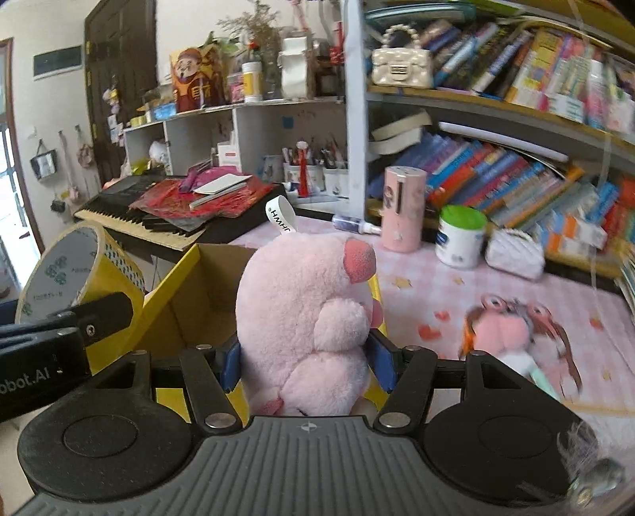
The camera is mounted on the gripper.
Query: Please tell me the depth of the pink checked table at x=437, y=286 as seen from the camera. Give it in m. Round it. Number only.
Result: 0.47
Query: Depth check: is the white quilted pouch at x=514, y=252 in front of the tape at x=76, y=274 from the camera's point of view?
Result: nope
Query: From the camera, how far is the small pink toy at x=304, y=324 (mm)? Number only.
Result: 111
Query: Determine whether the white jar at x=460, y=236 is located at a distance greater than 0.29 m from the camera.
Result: yep
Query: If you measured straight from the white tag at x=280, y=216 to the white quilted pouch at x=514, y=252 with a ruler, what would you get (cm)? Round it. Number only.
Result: 52
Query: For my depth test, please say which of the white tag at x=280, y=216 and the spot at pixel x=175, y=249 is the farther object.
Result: spot at pixel x=175, y=249
